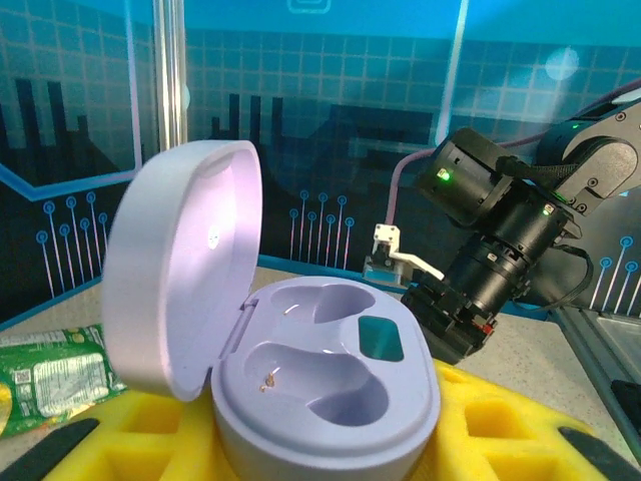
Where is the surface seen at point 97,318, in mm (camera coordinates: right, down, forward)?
(-299, 105, 519)

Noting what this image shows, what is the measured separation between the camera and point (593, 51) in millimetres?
555

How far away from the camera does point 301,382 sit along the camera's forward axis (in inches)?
2.76

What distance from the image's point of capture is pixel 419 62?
62.0cm

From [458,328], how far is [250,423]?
28.0 cm

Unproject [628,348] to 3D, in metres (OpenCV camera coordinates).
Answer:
(0.437, 0.153, 0.547)

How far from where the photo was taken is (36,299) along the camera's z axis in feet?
1.824

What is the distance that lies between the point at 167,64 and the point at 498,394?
0.791 meters

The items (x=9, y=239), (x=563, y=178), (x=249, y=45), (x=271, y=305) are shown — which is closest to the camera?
(x=271, y=305)

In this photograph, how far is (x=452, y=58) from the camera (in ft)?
1.987

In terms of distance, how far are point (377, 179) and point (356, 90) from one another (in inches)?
6.12

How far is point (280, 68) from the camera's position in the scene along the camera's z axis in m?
0.682

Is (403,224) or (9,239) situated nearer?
(9,239)

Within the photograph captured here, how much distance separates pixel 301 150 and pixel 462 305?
0.488 m

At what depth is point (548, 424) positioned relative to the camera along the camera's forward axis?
6.1cm

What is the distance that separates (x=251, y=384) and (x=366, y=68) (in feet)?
2.178

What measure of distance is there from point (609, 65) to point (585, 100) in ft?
0.170

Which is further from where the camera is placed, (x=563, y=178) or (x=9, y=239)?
(x=9, y=239)

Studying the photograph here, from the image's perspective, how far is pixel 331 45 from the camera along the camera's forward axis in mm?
648

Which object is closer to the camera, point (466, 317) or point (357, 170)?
point (466, 317)

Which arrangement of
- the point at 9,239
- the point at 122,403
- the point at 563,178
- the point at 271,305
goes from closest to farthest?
the point at 122,403, the point at 271,305, the point at 563,178, the point at 9,239

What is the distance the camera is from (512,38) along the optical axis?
0.576m

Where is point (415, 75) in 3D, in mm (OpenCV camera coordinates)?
(153, -265, 627)
